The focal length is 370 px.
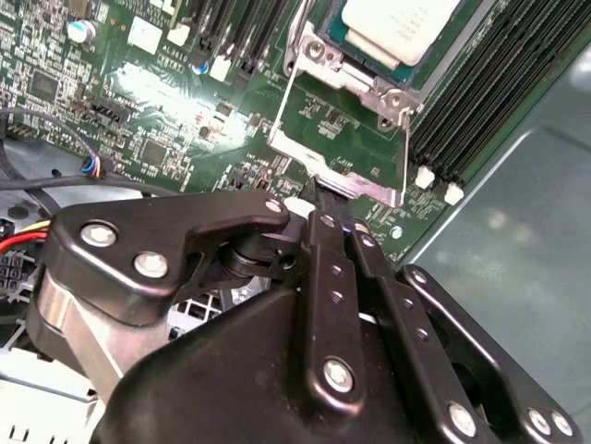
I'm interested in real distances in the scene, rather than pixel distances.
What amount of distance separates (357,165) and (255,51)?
7.9 centimetres

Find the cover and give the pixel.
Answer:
[365, 185]

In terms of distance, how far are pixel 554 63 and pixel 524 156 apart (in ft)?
0.15

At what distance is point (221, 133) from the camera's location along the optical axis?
192 mm

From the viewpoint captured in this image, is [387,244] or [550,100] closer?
[550,100]

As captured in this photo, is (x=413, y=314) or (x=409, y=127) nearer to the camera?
(x=413, y=314)

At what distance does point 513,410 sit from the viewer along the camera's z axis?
82mm

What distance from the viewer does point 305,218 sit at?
0.426 ft

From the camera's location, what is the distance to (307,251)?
102 millimetres

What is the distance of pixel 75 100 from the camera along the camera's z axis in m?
0.18

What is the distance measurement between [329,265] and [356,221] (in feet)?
0.20

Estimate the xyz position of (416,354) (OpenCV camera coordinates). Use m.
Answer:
(0.026, 0.028, 0.076)

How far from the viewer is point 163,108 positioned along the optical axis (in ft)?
0.60

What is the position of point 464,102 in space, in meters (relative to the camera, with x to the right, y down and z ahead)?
(0.086, -0.059, 0.183)

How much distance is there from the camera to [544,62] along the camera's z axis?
0.18 metres

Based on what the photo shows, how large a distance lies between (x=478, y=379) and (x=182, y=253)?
84 millimetres

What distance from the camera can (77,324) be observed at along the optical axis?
6.8cm

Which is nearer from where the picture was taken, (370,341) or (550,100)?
(370,341)
